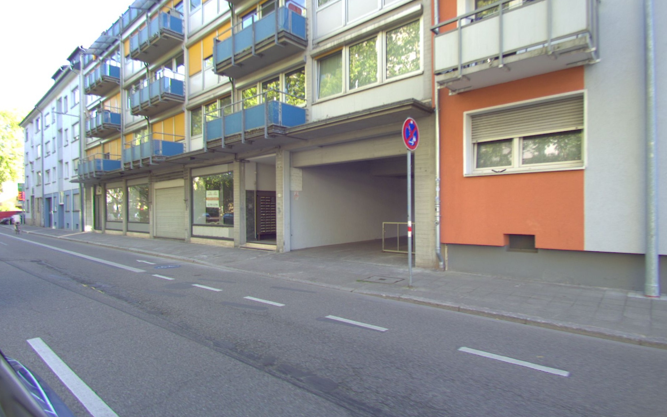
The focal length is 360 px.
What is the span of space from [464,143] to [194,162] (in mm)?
12096

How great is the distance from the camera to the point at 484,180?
754 centimetres

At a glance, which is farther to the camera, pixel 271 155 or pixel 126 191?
pixel 126 191

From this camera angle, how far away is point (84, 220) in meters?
27.0

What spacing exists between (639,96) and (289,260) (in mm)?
8488

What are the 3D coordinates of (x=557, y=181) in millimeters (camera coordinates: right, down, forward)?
(4102, -474, 6673)

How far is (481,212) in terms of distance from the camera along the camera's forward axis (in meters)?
7.58

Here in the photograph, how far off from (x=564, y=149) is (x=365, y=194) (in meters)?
9.21

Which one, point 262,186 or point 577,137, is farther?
point 262,186

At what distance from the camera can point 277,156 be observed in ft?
39.7

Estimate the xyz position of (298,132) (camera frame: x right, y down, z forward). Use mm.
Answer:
(-1005, -2100, 10231)

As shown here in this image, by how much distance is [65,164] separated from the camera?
3100cm

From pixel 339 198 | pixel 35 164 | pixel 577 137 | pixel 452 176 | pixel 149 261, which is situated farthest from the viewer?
pixel 35 164

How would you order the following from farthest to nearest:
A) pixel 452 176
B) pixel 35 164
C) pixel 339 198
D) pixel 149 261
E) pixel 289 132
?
pixel 35 164 → pixel 339 198 → pixel 149 261 → pixel 289 132 → pixel 452 176

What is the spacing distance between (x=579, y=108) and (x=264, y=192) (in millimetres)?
10980

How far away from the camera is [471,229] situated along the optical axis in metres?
7.71

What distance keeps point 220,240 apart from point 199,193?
3277mm

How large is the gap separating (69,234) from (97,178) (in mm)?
9206

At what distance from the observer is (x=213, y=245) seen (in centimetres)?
1493

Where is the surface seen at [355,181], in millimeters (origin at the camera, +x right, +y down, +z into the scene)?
(939, -1109, 15174)

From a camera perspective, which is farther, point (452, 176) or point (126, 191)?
point (126, 191)

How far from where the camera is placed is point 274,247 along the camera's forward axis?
1271cm

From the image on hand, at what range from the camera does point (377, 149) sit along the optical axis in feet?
33.3
